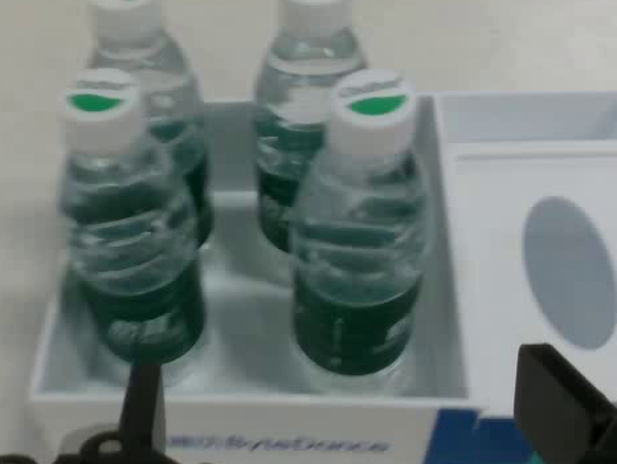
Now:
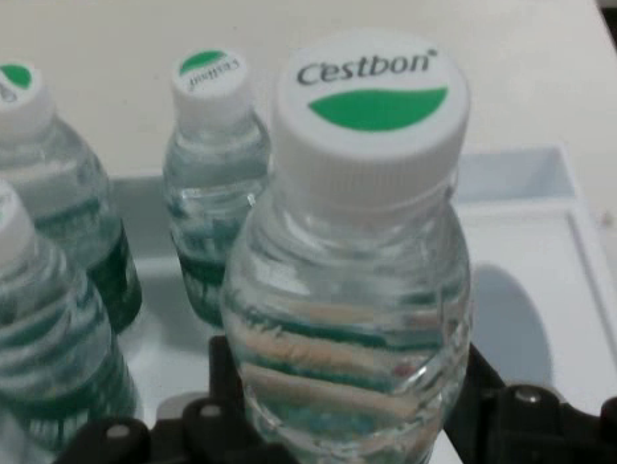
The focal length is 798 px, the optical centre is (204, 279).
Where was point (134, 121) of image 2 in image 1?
[202, 67]
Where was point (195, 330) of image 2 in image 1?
[259, 262]
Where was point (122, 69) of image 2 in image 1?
[191, 18]
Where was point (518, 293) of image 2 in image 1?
[589, 231]
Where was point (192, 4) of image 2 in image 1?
out of view
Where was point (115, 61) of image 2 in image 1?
[185, 10]
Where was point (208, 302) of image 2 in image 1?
[283, 227]
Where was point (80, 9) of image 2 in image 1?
out of view
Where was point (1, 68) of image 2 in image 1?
out of view
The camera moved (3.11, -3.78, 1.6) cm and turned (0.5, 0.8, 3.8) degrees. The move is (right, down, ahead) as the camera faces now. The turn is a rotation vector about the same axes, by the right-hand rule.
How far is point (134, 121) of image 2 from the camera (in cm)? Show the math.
In image 1: (202, 67)
Lens distortion: small
Corrected for the turn = (202, 67) rotated by (-0.5, -0.8, -3.8) degrees = (177, 75)
Shift in y = 75 - 121 = -46 px
Pixels from centre = 75 - 279 = -204 px
Depth = (focal length * move down - pixels from centre * move ahead) / shift = (798 * (-3.78) - (-204) * 1.6) / (-46) = (-3016.44 - (-326.4)) / (-46) = -2690.04 / (-46) = 58.5 cm
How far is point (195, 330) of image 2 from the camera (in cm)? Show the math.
In image 1: (259, 262)
Lens distortion: small
Corrected for the turn = (259, 262) rotated by (-0.5, -0.8, -3.8) degrees = (247, 266)
Shift in y = 266 - 330 = -64 px
Pixels from centre = 266 - 279 = -13 px
Depth = (focal length * move down - pixels from centre * move ahead) / shift = (798 * (-3.78) - (-13) * 1.6) / (-64) = (-3016.44 - (-20.8)) / (-64) = -2995.64 / (-64) = 46.8 cm
